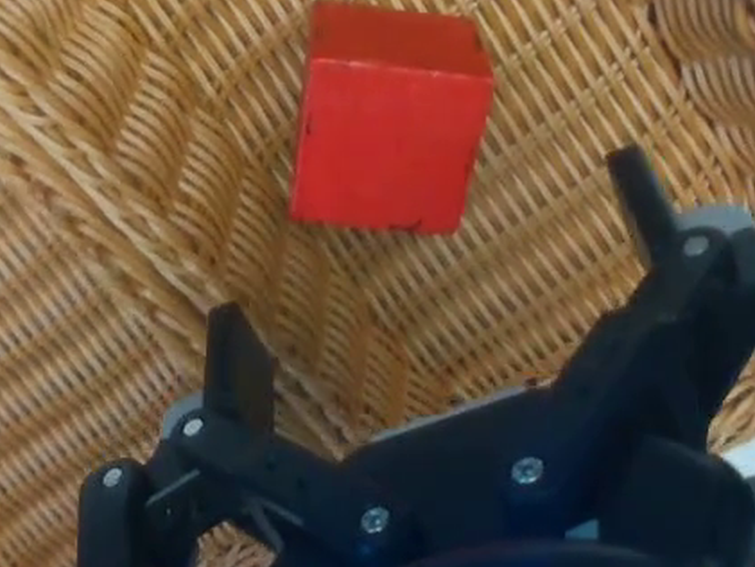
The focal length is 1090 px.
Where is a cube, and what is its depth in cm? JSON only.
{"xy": [388, 119], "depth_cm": 30.3}
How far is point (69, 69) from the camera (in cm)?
31.7
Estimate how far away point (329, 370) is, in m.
0.37
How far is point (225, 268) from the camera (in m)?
0.35
